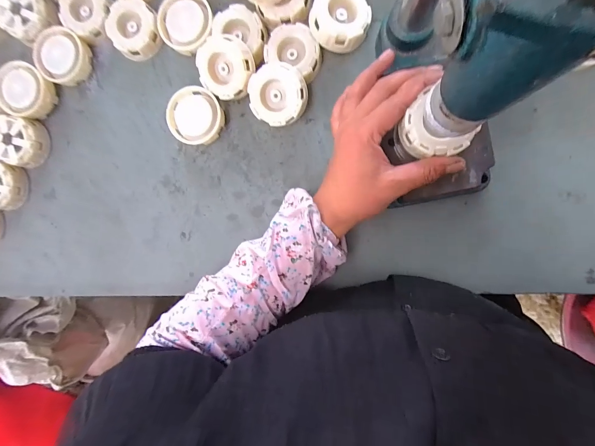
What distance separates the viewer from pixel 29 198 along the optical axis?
37.5 cm

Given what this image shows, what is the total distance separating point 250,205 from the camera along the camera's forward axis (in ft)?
1.14

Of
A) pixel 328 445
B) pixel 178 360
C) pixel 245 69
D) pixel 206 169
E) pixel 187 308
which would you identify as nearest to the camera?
pixel 328 445

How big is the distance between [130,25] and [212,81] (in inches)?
5.06

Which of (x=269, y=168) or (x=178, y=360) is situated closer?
(x=178, y=360)

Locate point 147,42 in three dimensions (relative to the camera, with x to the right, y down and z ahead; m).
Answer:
(-0.177, -0.214, 0.342)

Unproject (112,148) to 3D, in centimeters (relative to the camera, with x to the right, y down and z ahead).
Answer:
(-23.3, -9.4, 36.4)

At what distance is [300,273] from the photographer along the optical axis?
279mm

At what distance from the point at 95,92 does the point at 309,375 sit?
1.360 feet

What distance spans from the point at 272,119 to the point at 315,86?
6.7 centimetres

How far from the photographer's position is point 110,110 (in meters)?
0.36

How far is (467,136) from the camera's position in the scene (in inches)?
9.48

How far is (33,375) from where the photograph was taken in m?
0.46

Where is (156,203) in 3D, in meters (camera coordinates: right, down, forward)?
(-0.175, -0.025, 0.360)

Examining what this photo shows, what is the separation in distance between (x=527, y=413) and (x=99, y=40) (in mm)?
544

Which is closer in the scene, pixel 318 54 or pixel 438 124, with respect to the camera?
pixel 438 124

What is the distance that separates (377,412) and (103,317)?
643 mm

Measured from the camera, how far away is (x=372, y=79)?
27.6cm

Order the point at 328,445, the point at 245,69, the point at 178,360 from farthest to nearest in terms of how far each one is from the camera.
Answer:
1. the point at 245,69
2. the point at 178,360
3. the point at 328,445

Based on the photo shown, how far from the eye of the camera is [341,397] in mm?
181

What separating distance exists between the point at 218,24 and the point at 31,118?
0.26 m

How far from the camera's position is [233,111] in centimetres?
34.5

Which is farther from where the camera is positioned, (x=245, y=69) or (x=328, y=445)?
(x=245, y=69)
